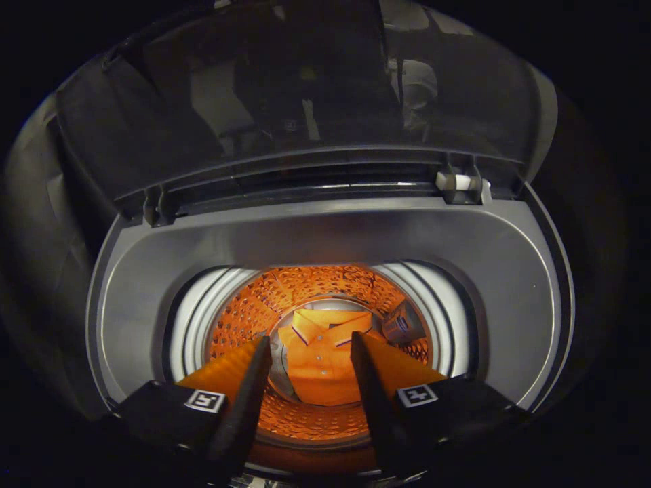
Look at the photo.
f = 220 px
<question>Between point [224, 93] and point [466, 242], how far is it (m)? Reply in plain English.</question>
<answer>Straight-line distance, point [466, 242] to point [224, 93]: 0.184 m.</answer>
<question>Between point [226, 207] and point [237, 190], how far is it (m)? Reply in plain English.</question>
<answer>Straight-line distance, point [237, 190] to point [226, 207]: 0.016 m.</answer>
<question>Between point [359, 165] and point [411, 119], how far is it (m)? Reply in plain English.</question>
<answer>Straight-line distance, point [411, 119] to point [359, 165]: 0.047 m.</answer>
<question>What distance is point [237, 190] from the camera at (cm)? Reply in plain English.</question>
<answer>Measured from the camera, point [237, 190] is 14.5 cm away.</answer>
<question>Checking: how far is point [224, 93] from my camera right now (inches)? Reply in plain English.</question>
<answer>The z-distance from the camera to point [224, 93] is 3.2 in.</answer>
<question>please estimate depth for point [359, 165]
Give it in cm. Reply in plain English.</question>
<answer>From the viewpoint of this photo, point [359, 165] is 12.9 cm away.</answer>
